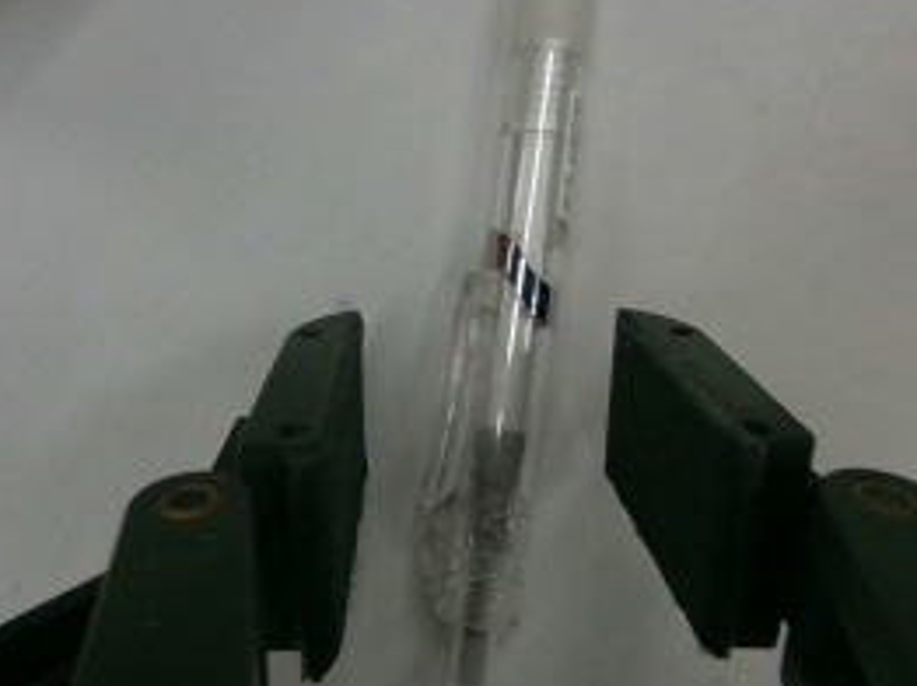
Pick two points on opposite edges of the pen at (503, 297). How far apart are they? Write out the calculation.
True size ≈ 1.4 cm
Edge pixels: (464, 292), (551, 303)
Apparent size = √((551 - 464)² + (303 - 292)²) = 88 px
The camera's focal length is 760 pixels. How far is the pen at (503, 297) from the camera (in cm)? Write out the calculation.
Distance from the camera = focal length · true size / apparent size = 760 · 1.4 / 88 = 12.1 cm
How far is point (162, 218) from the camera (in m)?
0.12
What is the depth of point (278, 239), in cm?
12.0
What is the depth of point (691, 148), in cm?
12.8
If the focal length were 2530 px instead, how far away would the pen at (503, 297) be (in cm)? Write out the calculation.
Distance from the camera = focal length · true size / apparent size = 2530 · 1.4 / 88 = 40.2 cm
